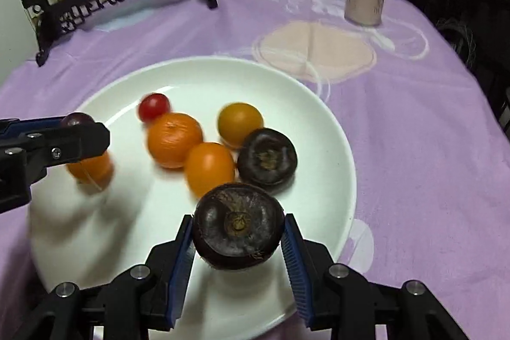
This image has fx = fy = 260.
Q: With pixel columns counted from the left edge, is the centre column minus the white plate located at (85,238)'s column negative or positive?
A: Positive.
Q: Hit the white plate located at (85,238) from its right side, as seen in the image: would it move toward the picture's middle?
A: No.
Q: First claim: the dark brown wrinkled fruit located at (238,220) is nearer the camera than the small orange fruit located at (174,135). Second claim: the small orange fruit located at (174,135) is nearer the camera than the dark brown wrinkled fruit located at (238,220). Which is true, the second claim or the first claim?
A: The first claim.
